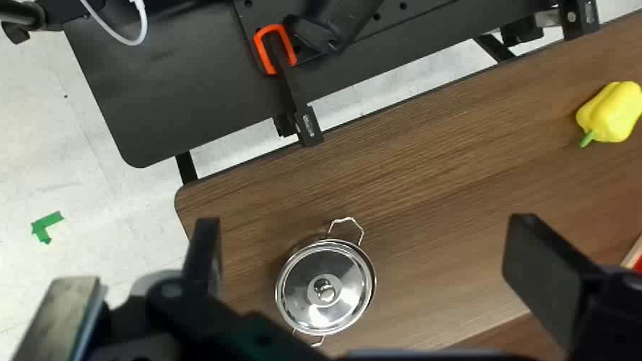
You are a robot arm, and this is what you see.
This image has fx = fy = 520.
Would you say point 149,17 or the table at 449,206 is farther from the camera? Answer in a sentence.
The table at 449,206 is the more distant one.
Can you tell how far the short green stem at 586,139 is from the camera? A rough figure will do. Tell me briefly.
Approximately 587mm.
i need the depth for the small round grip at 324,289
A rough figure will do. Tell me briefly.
Roughly 538mm from the viewpoint.
